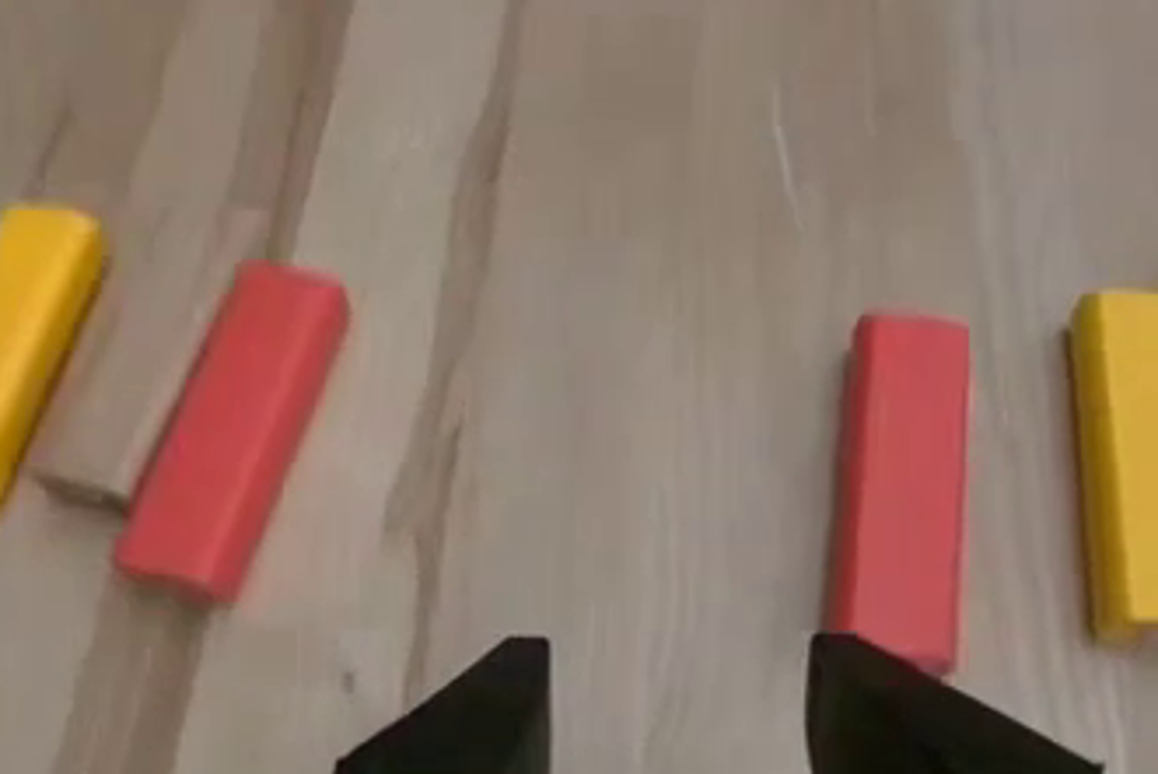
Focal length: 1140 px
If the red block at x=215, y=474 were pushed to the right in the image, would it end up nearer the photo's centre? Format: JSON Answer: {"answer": "yes"}
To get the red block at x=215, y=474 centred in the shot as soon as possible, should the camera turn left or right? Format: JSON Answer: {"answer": "left"}
